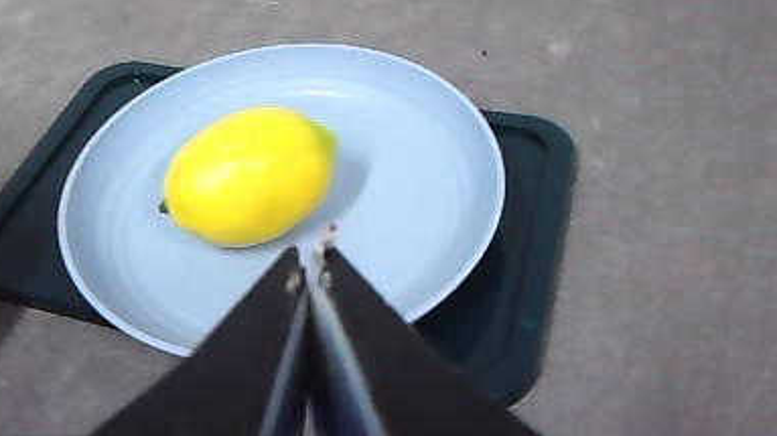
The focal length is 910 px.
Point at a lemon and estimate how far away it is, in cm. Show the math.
Location: (248, 175)
Opposite edges: (192, 232), (307, 118)
Span in pixels = √((307 - 192)² + (232 - 118)²) = 162 px
Real span ≈ 7.0 cm
Depth = focal length × real span / span in pixels = 910 × 7.0 / 162 = 39.3 cm
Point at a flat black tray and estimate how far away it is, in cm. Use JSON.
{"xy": [526, 278], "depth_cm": 38.8}
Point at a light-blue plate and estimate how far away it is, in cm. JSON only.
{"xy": [427, 167], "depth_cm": 43.3}
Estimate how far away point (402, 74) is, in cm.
46.4
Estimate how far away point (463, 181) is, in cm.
41.8
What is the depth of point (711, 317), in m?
0.373
